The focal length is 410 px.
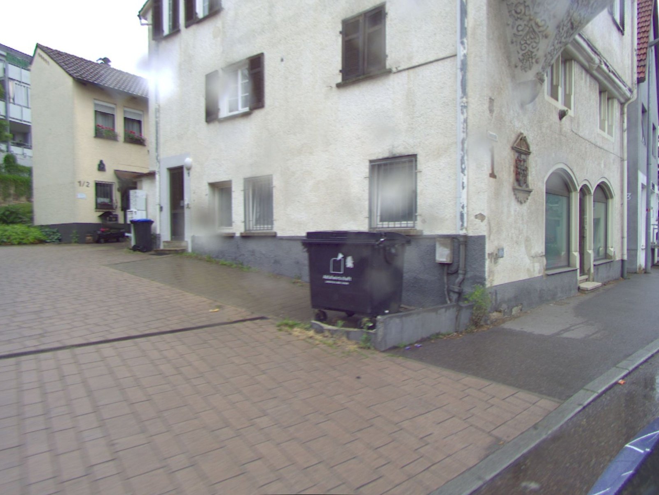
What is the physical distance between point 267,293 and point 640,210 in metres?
14.6

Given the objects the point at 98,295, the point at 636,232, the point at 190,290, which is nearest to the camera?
the point at 98,295

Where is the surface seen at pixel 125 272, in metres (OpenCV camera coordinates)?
(-4.39, 0.51, 8.57)

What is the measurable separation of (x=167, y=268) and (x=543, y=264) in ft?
25.9

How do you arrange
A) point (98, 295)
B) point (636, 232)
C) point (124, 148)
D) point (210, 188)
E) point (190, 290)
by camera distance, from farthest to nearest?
point (124, 148) > point (636, 232) > point (210, 188) > point (190, 290) > point (98, 295)

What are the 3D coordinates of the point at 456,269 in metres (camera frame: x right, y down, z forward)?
(2.05, 0.34, 6.74)

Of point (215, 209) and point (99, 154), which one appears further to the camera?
point (99, 154)

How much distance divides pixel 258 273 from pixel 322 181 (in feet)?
7.98

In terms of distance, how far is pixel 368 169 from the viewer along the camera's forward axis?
7767mm

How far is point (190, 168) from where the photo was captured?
10933 millimetres

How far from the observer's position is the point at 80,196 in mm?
15566

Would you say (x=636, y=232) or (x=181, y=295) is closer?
(x=181, y=295)

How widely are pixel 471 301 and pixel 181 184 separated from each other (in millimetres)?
8551

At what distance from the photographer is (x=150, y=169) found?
42.3 feet

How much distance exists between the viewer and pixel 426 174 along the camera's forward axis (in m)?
7.09

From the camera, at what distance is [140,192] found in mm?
12020

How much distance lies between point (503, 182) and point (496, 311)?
6.66ft

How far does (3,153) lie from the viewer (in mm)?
28515

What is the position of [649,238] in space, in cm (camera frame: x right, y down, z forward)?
(1313, -36, 1744)

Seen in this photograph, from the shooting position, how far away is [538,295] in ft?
26.5

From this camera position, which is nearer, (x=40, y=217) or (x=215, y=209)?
(x=215, y=209)

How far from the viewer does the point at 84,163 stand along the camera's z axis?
15673 millimetres

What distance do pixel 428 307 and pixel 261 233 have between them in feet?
13.8
